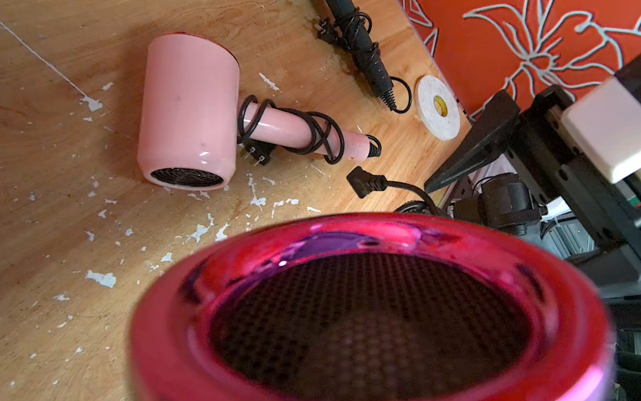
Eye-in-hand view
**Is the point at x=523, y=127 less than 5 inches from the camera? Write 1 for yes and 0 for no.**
0

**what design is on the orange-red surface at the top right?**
It has large flowers drawn in pale outlines.

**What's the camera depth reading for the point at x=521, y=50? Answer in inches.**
23 inches

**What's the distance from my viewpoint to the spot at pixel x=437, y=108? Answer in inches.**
23 inches

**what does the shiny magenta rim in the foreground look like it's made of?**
glossy metallic-finish plastic or metal

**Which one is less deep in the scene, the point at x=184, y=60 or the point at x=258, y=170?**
the point at x=184, y=60

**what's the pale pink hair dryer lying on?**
a worn wood-look tabletop

